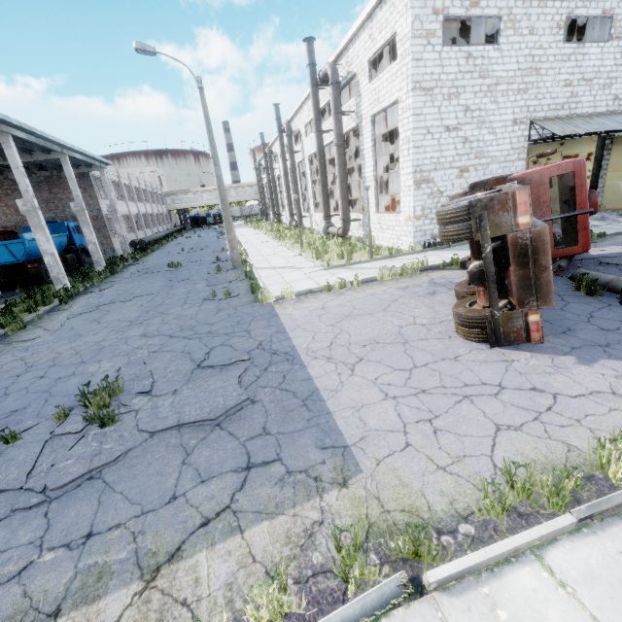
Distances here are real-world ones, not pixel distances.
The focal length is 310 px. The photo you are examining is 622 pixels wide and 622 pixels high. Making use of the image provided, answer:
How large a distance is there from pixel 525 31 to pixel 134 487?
69.7 feet

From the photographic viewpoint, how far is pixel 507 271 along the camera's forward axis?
18.2ft

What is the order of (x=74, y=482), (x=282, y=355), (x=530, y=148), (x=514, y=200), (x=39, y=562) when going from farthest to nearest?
(x=530, y=148) > (x=282, y=355) > (x=514, y=200) > (x=74, y=482) > (x=39, y=562)

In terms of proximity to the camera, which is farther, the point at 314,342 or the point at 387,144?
the point at 387,144

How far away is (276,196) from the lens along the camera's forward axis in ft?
146

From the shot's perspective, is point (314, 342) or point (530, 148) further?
point (530, 148)

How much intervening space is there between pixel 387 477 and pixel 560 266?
9.36 m

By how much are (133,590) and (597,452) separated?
4.99 meters

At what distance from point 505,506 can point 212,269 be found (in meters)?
16.9

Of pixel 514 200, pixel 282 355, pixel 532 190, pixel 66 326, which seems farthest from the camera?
pixel 66 326

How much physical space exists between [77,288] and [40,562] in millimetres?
16332

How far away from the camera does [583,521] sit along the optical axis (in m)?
2.88

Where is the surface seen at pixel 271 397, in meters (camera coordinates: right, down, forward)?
(-0.67, 1.49, 5.32)

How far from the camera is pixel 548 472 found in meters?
3.38

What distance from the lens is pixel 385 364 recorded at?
5.87m

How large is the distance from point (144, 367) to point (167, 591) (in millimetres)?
4835

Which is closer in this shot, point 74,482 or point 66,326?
point 74,482

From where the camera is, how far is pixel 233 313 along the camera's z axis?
9875 millimetres

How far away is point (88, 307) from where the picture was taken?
12797mm

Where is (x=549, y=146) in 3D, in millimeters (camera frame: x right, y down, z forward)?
(11796, -8144, 15375)

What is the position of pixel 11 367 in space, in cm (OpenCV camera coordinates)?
(-766, 145, 795)

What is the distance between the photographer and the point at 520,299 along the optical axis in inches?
218

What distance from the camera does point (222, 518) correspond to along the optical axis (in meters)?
3.35
